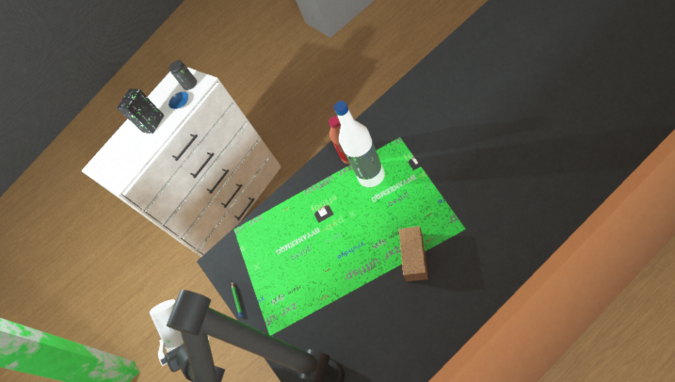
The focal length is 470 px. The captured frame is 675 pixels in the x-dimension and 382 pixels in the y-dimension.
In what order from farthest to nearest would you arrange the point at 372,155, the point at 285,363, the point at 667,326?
the point at 667,326, the point at 372,155, the point at 285,363

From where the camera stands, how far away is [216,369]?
2.841 ft

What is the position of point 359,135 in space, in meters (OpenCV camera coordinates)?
(0.052, -0.133, 1.131)

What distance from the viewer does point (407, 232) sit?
1146 mm

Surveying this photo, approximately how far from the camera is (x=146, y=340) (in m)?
2.233

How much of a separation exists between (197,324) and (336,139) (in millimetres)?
675

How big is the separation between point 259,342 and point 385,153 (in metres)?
0.686

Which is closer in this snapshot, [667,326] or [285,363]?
[285,363]

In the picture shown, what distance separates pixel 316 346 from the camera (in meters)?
1.117

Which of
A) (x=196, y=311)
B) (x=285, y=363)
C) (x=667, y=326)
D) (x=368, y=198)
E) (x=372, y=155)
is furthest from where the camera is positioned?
(x=667, y=326)

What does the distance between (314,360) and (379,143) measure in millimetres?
654

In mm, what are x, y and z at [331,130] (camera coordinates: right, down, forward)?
(-15, -163, 1258)

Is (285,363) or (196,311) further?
(285,363)

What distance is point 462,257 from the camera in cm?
112.2

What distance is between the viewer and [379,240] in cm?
120.8

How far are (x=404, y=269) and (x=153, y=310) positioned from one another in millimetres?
602

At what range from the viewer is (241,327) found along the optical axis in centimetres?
80.7

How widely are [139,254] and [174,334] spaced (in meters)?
1.569

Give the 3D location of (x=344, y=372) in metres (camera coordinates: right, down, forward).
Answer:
(0.015, 0.408, 1.062)

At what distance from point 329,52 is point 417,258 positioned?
204.9 cm

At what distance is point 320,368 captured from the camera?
0.961 meters

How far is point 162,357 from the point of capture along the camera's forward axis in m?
1.015

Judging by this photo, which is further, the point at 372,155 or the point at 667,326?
the point at 667,326
